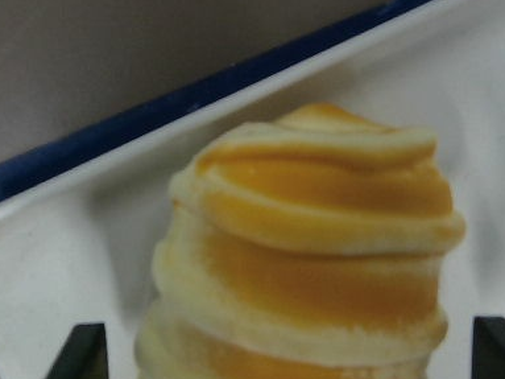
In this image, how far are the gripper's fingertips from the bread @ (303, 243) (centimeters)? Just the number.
5.5
